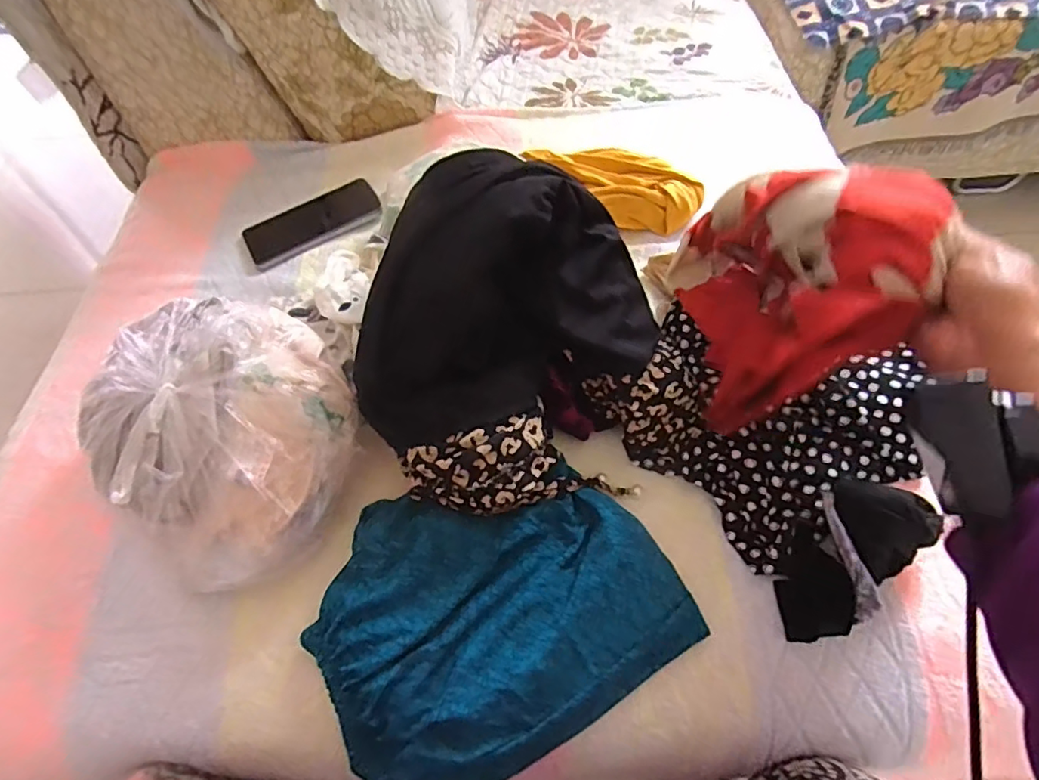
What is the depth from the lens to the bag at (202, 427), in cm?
44.6
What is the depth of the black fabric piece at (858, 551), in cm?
40.9
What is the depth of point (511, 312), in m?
0.347
